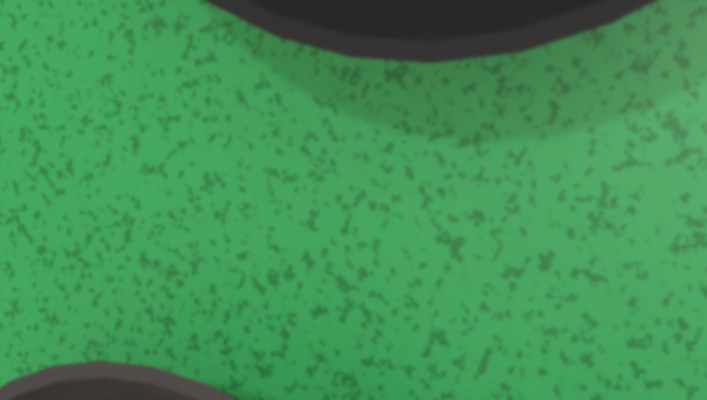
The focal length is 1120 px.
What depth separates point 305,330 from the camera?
0.688ft

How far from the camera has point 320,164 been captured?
0.204 meters

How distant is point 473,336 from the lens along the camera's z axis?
0.633 feet

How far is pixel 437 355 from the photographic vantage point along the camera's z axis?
0.646ft

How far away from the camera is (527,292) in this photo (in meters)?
0.187

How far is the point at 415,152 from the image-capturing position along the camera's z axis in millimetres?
195

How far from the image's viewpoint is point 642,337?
0.178 meters

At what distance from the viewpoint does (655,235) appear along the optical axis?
175mm
